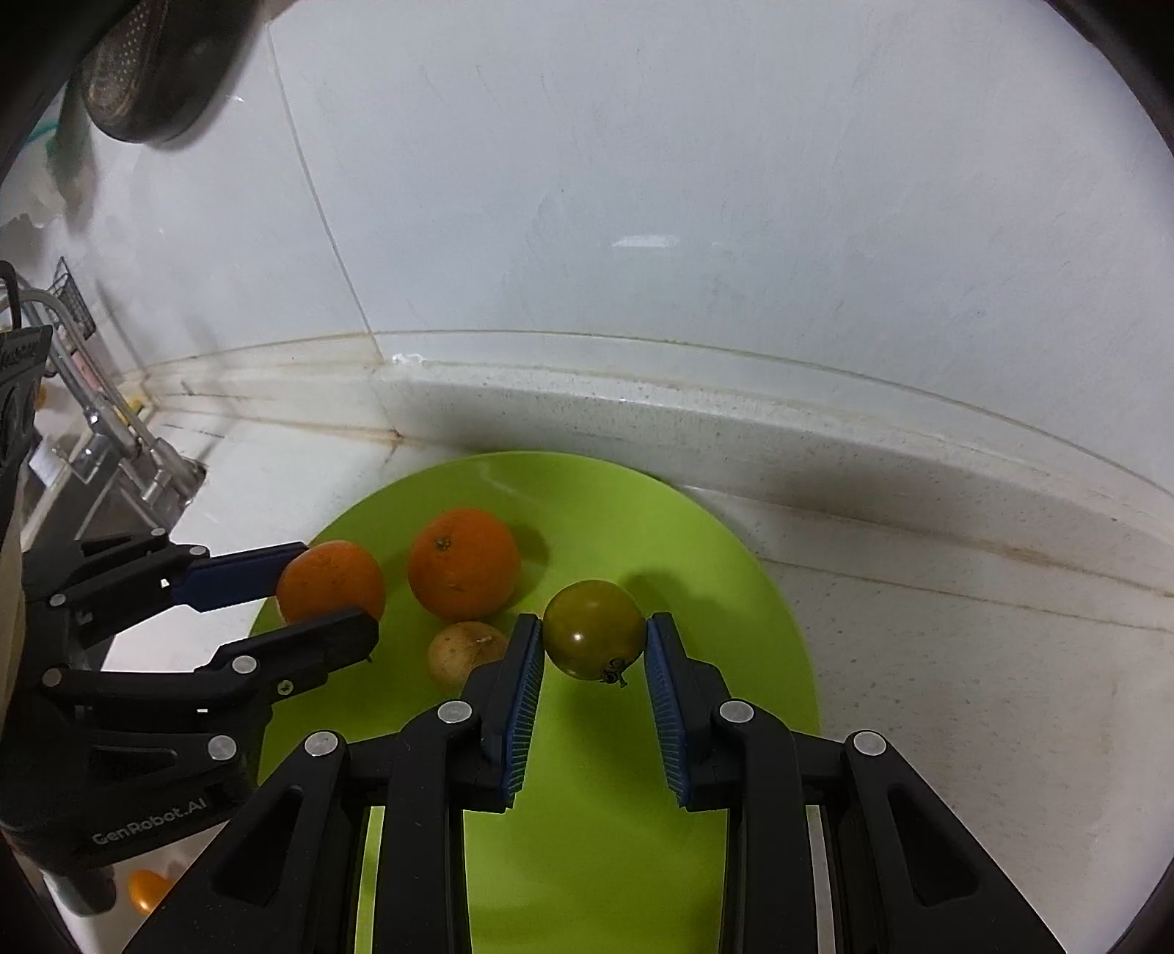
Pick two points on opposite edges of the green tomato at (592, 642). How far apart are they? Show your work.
Physical span ≈ 2.5 cm
Edges: (587, 679), (601, 580)
Span in pixels = √((601 − 587)² + (679 − 580)²) = 100 px
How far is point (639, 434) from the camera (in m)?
0.183
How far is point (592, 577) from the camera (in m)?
0.165
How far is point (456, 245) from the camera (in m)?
0.150
